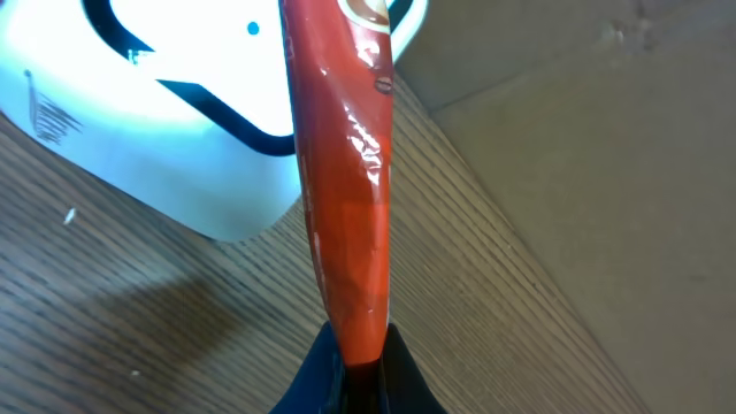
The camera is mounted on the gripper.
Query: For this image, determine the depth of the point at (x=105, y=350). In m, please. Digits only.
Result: 0.140
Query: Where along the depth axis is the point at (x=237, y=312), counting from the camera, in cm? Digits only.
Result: 16.8
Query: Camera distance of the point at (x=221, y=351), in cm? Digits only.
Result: 16.3
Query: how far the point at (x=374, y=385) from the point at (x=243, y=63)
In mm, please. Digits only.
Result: 93
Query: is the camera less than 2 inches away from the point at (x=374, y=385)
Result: no
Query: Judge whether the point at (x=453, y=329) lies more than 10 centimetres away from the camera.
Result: yes
